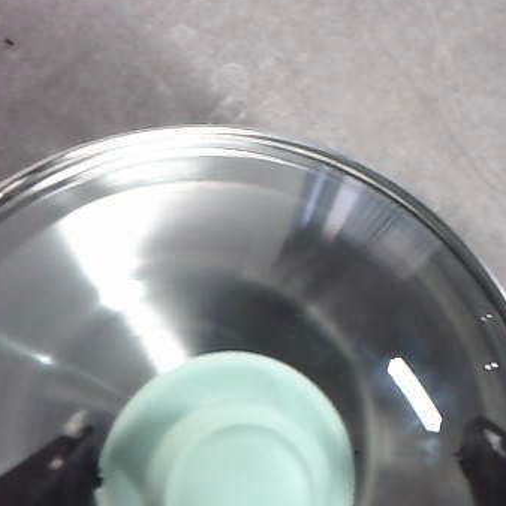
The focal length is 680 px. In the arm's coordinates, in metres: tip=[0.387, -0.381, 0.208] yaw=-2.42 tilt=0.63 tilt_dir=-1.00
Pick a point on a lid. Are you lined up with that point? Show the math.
Lid: pixel (166, 264)
Going straight down, the gripper lands at: (287, 442)
Gap right in the image ~ -0.025 m
Gap up in the image ~ 0.040 m
Image right, in the arm's axes = (cos(yaw), sin(yaw)) = (cos(-2.42), sin(-2.42)) = (-0.751, -0.661)
Image up, in the arm's axes = (-sin(yaw), cos(yaw)) = (0.661, -0.751)
Move = gap right * image right + gap up * image up = -0.025 * (-0.751, -0.661) + 0.040 * (0.661, -0.751) = (0.045, -0.014) m
Target = tip + move = (0.387, -0.381) + (0.045, -0.014) = (0.432, -0.395) m
Distance to move = sqrt(0.045**2 + (-0.014)**2) = 0.047 m
Lined up (within 0.02 m)? 0.047 >= 0.02, so no
